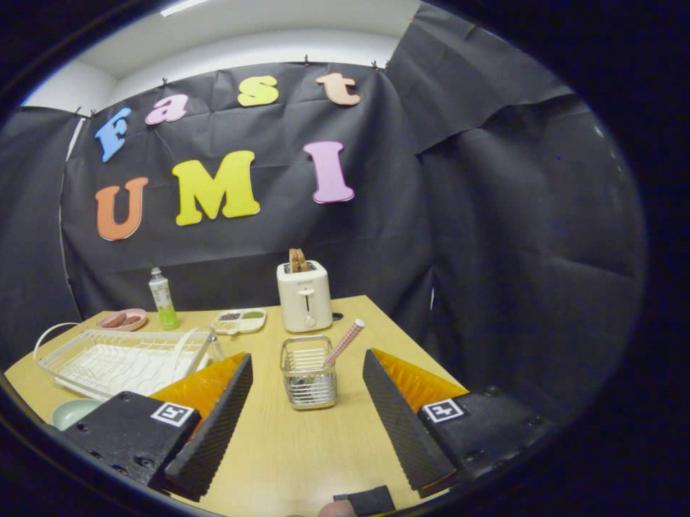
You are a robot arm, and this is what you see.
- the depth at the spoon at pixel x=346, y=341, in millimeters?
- About 263 mm.
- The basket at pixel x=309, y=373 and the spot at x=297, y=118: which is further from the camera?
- The spot at x=297, y=118.
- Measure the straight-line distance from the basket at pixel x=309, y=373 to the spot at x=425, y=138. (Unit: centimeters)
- About 104.7 cm.
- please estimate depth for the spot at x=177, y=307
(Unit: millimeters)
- About 734 mm.
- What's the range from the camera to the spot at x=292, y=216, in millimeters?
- About 860 mm.
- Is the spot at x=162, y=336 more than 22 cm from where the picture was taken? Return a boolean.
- True
